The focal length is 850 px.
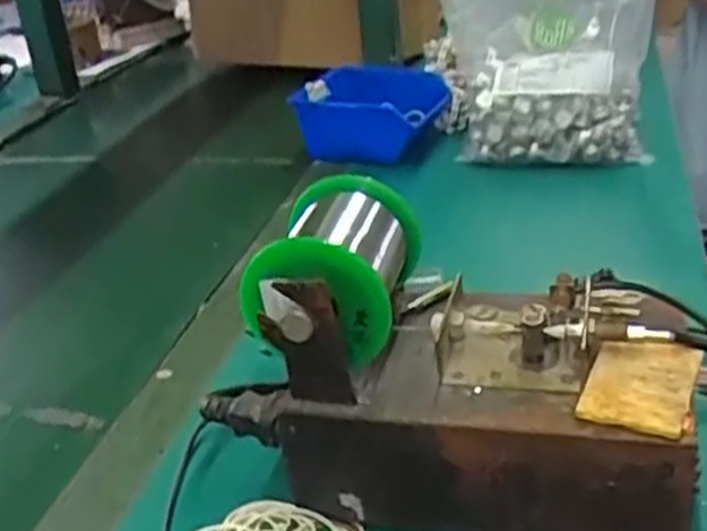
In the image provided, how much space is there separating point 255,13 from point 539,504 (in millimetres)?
879

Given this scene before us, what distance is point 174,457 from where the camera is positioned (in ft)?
1.533

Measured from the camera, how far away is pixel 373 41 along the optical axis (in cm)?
105.0

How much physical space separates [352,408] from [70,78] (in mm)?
887

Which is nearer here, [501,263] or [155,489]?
[155,489]

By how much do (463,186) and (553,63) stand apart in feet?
0.498

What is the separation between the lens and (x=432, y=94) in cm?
84.5

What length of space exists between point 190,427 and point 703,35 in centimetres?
106.8

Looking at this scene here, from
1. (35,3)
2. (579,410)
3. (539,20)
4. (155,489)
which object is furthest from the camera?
(35,3)

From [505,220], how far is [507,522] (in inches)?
18.74

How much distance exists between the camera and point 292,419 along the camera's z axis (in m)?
0.388

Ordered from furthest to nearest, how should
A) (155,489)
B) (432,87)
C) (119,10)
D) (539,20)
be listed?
(119,10) → (432,87) → (539,20) → (155,489)

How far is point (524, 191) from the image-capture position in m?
0.795

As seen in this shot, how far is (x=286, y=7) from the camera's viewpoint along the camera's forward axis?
3.506ft

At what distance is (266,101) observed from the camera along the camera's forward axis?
2.700 feet

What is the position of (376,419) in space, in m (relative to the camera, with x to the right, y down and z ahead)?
(0.010, 0.067, 0.374)

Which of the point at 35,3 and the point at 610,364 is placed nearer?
the point at 610,364

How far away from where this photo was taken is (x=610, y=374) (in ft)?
1.212

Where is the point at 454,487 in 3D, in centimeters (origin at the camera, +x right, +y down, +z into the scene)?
(4.5, 9.9, 38.1)

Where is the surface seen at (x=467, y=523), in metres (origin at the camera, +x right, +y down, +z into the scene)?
(0.052, 0.117, 0.389)

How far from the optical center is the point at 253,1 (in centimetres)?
109.7

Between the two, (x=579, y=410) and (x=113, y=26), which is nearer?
(x=579, y=410)

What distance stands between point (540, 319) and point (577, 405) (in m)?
0.044
